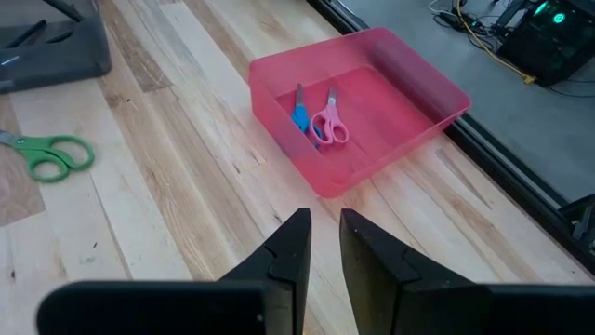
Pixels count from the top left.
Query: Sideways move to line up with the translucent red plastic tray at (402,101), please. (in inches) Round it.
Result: right 6
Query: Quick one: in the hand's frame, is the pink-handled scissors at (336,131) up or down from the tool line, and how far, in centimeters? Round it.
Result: down 4
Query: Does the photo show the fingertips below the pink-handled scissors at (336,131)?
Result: yes
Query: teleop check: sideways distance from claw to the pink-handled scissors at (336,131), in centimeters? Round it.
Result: right 4
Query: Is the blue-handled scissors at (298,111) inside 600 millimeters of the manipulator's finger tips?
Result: yes
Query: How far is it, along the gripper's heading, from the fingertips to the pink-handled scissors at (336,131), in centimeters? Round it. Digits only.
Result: 31
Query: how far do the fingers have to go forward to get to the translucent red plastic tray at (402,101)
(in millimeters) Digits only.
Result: 393
